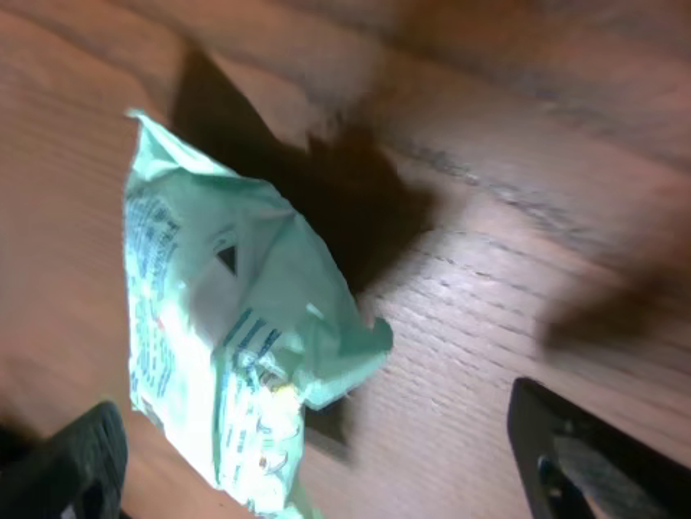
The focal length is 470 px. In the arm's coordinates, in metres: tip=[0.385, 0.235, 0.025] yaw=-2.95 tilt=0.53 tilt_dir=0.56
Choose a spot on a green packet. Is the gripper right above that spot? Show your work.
Green packet: pixel (235, 362)
Spot straight below the gripper: (300, 429)
Error right in the image ≈ -0.010 m
Error up in the image ≈ 0.020 m
Image right, in the arm's axes = (cos(yaw), sin(yaw)) = (cos(-2.95), sin(-2.95)) = (-0.982, -0.190)
Image up, in the arm's axes = (-sin(yaw), cos(yaw)) = (0.190, -0.982)
Move = error right × image right + error up × image up = -0.010 × (-0.982, -0.190) + 0.020 × (0.190, -0.982) = (0.014, -0.018) m
New position = tip + move = (0.385, 0.235) + (0.014, -0.018) = (0.399, 0.217) m
Length of the move = √(0.014² + (-0.018)²) = 0.023 m
Lined up (within 0.02 m)? 0.023 ≥ 0.02, so no
